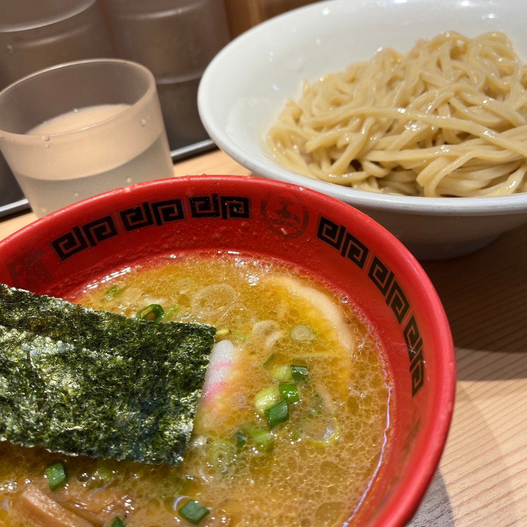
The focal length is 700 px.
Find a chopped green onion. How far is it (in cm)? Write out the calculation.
Pixel: (220, 455)
Edge pixels: (216, 441), (224, 471)
Apparent span = √((224 − 216)² + (471 − 441)²) = 31 px
Actual span ≈ 1.0 cm
Distance from the camera = focal length × actual span ÷ apparent span = 700 × 1.0 ÷ 31 = 22.6 cm
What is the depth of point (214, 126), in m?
0.30
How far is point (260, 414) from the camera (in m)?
0.23
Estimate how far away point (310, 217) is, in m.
0.26
